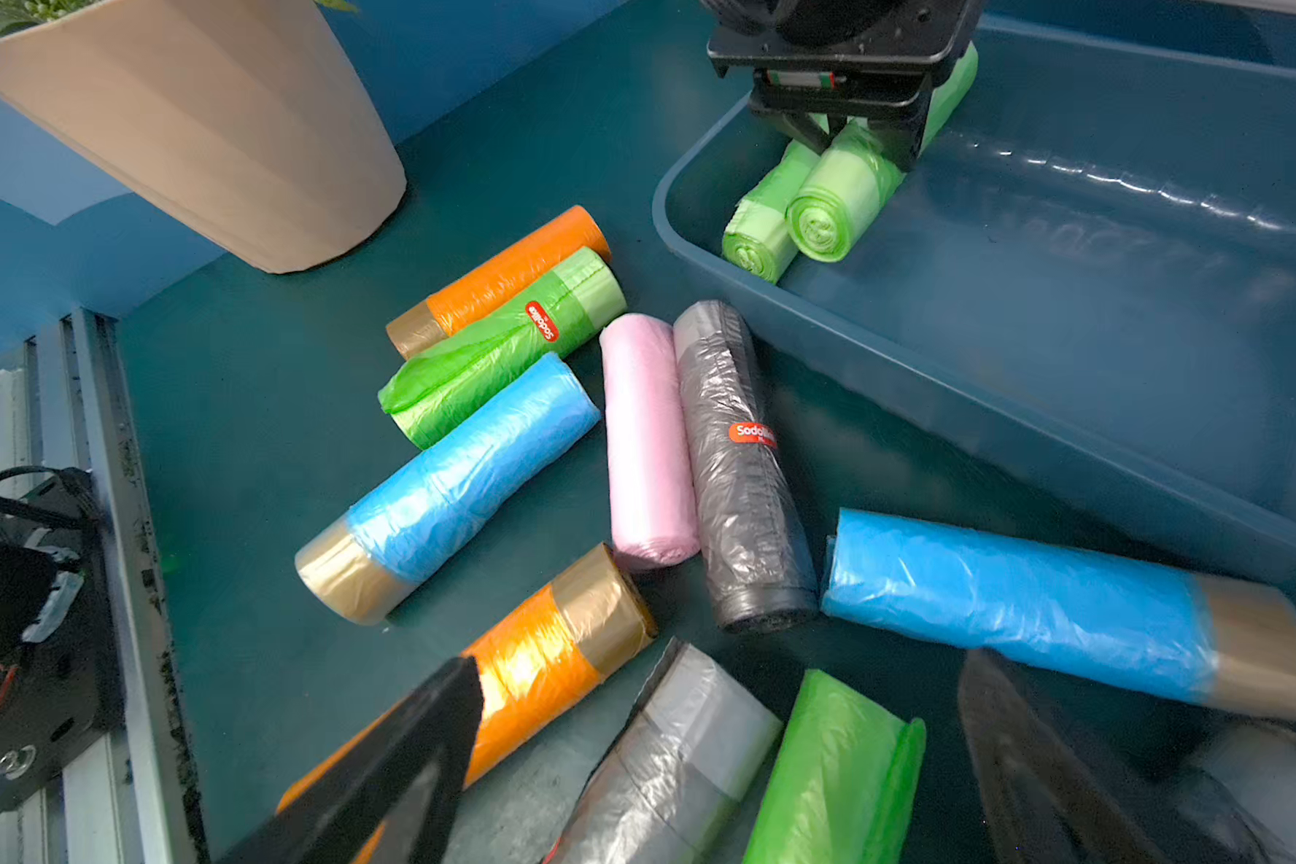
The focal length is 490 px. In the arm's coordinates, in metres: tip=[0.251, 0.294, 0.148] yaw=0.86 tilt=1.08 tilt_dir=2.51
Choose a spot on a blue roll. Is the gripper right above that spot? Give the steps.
Blue roll: pixel (1022, 601)
Going straight down, the gripper lands at: (754, 739)
Gap right in the picture ≈ 0.100 m
Gap up in the picture ≈ 0.040 m
Picture right, in the arm's axes = (cos(yaw), sin(yaw)) = (cos(0.86), sin(0.86)) = (0.652, 0.758)
Picture up, in the arm's axes = (-sin(yaw), cos(yaw)) = (-0.758, 0.652)
Move = gap right × picture right + gap up × picture up = 0.100 × (0.652, 0.758) + 0.040 × (-0.758, 0.652) = (0.035, 0.102) m
Target = tip + move = (0.251, 0.294) + (0.035, 0.102) = (0.286, 0.396) m
Length of the move = √(0.035² + 0.102²) = 0.108 m
Lined up (within 0.02 m)? 0.108 ≥ 0.02, so no
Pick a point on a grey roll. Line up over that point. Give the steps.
Grey roll: pixel (674, 768)
Going straight down, the gripper lands at: (754, 739)
Gap right in the picture ≈ -0.028 m
Gap up in the picture ≈ -0.008 m
Picture right, in the arm's axes = (cos(yaw), sin(yaw)) = (cos(0.86), sin(0.86)) = (0.652, 0.758)
Picture up, in the arm's axes = (-sin(yaw), cos(yaw)) = (-0.758, 0.652)
Move = gap right × picture right + gap up × picture up = -0.028 × (0.652, 0.758) + (-0.008) × (-0.758, 0.652) = (-0.012, -0.026) m
Target = tip + move = (0.251, 0.294) + (-0.012, -0.026) = (0.239, 0.268) m
Length of the move = √((-0.012)² + (-0.026)²) = 0.029 m
Already lined up (within 0.02 m)? 0.029 ≥ 0.02, so no
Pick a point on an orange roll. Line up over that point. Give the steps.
Orange roll: pixel (545, 657)
Going straight down, the gripper lands at: (754, 739)
Gap right in the picture ≈ -0.083 m
Gap up in the picture ≈ 0.026 m
Picture right, in the arm's axes = (cos(yaw), sin(yaw)) = (cos(0.86), sin(0.86)) = (0.652, 0.758)
Picture up, in the arm's axes = (-sin(yaw), cos(yaw)) = (-0.758, 0.652)
Move = gap right × picture right + gap up × picture up = -0.083 × (0.652, 0.758) + 0.026 × (-0.758, 0.652) = (-0.074, -0.046) m
Target = tip + move = (0.251, 0.294) + (-0.074, -0.046) = (0.177, 0.248) m
Length of the move = √((-0.074)² + (-0.046)²) = 0.087 m
Already lined up (within 0.02 m)? 0.087 ≥ 0.02, so no
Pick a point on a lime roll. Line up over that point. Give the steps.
Lime roll: pixel (833, 768)
Going straight down, the gripper lands at: (754, 739)
Gap right in the picture ≈ 0.026 m
Gap up in the picture ≈ -0.008 m
Picture right, in the arm's axes = (cos(yaw), sin(yaw)) = (cos(0.86), sin(0.86)) = (0.652, 0.758)
Picture up, in the arm's axes = (-sin(yaw), cos(yaw)) = (-0.758, 0.652)
Move = gap right × picture right + gap up × picture up = 0.026 × (0.652, 0.758) + (-0.008) × (-0.758, 0.652) = (0.023, 0.014) m
Target = tip + move = (0.251, 0.294) + (0.023, 0.014) = (0.274, 0.308) m
Length of the move = √(0.023² + 0.014²) = 0.027 m
Already lined up (within 0.02 m)? 0.027 ≥ 0.02, so no
